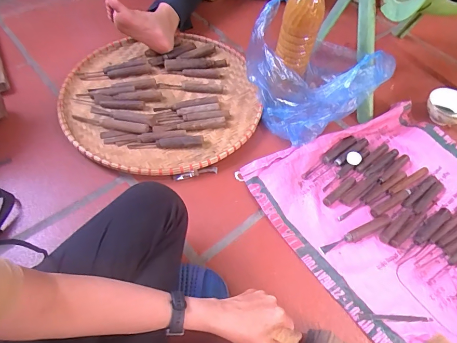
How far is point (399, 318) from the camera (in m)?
0.606
